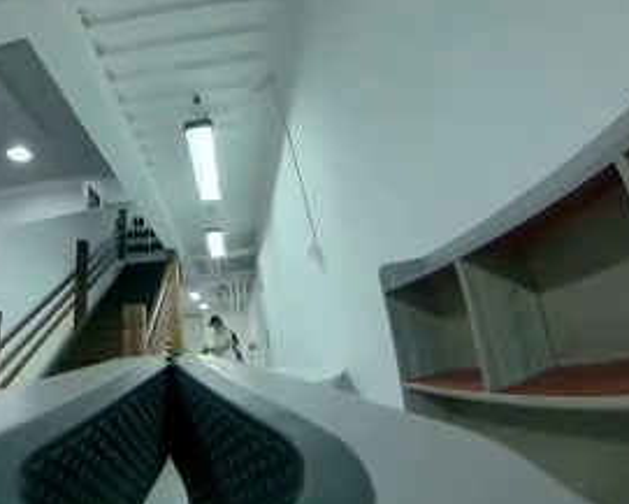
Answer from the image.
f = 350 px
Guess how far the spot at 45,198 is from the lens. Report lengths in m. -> Depth: 5.930 m.
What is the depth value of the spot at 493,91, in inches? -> Depth: 23.5 in.
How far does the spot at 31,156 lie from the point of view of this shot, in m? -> 4.999 m.
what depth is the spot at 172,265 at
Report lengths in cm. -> About 436.1 cm from the camera.
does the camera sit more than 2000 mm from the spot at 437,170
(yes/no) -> no
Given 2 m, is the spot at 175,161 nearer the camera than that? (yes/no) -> no
